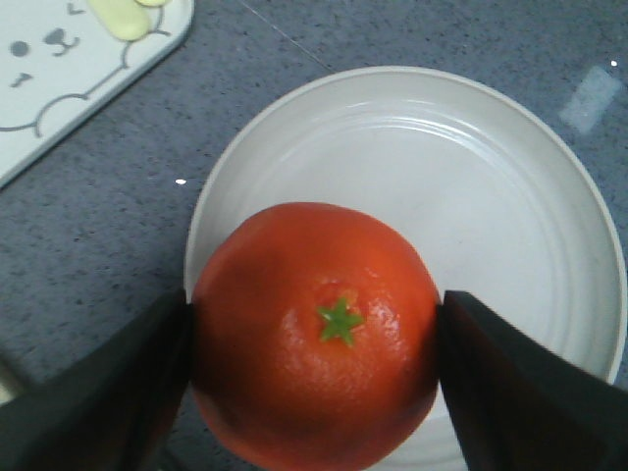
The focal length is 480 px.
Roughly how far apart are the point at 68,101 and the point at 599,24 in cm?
30.5

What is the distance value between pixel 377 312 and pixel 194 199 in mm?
156

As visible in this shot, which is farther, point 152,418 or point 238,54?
point 238,54

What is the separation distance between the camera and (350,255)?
10.4 centimetres

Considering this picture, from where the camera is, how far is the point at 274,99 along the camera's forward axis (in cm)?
25.8

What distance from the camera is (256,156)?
0.23 m

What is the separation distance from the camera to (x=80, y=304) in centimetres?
21.5

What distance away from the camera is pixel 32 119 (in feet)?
0.78

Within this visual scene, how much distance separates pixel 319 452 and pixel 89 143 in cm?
19.9

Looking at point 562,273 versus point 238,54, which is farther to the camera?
point 238,54

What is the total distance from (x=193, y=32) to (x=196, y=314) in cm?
20.2

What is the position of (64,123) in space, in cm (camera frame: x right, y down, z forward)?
(-11.9, -4.3, 23.1)

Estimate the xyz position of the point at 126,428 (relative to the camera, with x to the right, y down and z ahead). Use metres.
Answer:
(-0.032, 0.036, 0.081)

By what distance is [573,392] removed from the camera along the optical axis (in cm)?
7.1

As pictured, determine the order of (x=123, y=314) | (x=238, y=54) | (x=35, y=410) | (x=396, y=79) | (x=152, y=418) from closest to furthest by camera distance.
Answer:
(x=35, y=410) < (x=152, y=418) < (x=123, y=314) < (x=396, y=79) < (x=238, y=54)

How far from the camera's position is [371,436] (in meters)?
0.10

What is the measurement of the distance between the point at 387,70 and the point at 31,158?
0.571ft

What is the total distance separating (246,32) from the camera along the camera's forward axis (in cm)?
27.0

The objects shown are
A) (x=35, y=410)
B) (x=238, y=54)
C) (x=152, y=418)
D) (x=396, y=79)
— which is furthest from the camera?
(x=238, y=54)

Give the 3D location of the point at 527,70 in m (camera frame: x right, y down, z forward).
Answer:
(0.122, -0.082, 0.279)

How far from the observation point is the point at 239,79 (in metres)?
0.26

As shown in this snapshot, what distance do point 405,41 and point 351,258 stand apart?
0.21 metres

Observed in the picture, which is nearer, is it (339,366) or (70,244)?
(339,366)
